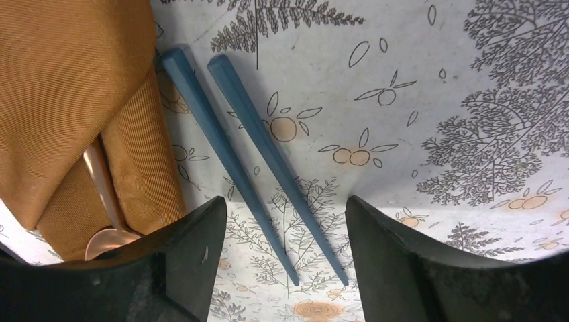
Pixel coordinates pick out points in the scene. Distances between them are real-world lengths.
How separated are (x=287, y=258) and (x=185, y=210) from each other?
8.5cm

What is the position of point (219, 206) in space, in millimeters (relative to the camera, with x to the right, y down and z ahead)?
(-31, 19, 133)

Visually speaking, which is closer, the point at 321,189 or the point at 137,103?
the point at 137,103

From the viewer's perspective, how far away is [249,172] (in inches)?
5.51

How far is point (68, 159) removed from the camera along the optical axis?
0.105 metres

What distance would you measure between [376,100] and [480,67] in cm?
3.5

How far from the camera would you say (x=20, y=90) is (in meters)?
0.086

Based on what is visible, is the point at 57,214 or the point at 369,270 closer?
the point at 369,270

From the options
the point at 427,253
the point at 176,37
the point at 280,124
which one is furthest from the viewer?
the point at 280,124

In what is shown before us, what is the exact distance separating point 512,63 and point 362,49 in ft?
0.166

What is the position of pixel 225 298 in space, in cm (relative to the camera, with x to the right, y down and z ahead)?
(-5.6, 12.1, 26.0)

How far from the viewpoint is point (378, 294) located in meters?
0.096

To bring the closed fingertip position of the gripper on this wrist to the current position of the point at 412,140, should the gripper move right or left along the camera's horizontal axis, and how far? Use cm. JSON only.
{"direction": "right", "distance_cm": 5.3}

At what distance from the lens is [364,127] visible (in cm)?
11.7

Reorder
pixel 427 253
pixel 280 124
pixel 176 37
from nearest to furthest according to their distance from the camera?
1. pixel 427 253
2. pixel 176 37
3. pixel 280 124

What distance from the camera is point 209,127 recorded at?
116mm

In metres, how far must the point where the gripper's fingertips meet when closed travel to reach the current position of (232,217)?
0.037

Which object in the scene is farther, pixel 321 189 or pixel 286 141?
pixel 321 189

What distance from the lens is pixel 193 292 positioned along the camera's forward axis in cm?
9.8

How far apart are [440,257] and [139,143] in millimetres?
106

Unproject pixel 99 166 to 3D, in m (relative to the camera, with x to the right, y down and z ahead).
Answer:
(-0.078, 0.001, 0.120)

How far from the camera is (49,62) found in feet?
0.267

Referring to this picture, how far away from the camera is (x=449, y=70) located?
0.322ft

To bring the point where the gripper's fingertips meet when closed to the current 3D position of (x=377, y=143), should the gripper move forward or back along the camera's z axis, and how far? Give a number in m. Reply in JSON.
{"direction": "back", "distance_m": 0.027}

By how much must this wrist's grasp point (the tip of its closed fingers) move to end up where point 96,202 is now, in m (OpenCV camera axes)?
(-0.099, 0.002, 0.000)

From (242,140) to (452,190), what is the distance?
0.342ft

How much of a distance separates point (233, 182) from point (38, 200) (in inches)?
3.27
